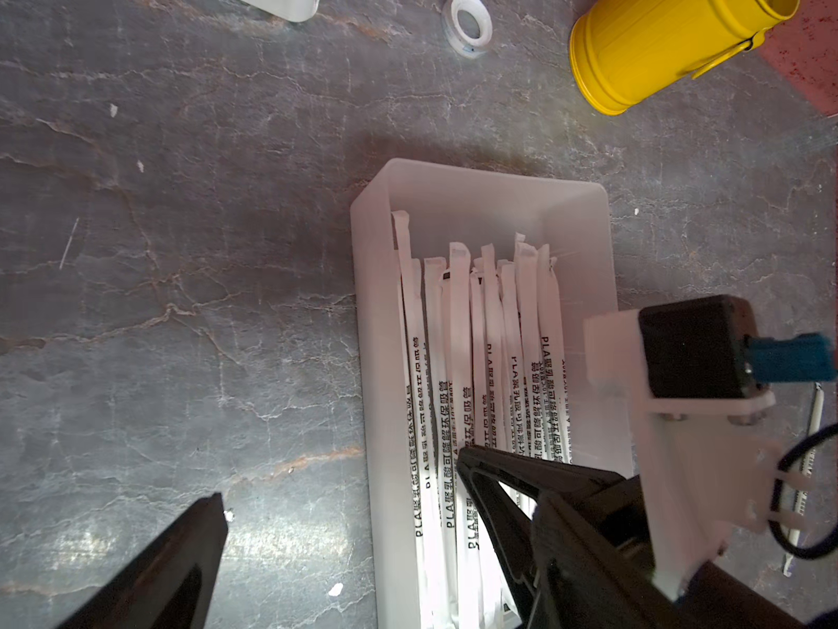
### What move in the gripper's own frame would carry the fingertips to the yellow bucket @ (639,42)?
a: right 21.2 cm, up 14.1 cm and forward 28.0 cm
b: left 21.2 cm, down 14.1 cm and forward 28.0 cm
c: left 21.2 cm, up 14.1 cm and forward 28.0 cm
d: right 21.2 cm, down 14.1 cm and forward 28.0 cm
a

